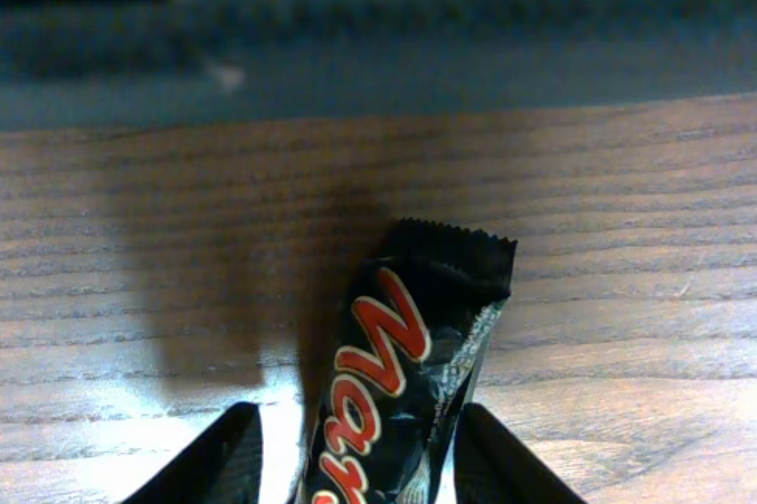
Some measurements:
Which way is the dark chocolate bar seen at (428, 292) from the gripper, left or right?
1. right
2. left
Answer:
1
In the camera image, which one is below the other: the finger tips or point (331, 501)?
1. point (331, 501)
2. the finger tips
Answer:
1
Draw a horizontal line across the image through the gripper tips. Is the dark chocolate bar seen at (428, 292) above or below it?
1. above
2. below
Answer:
1
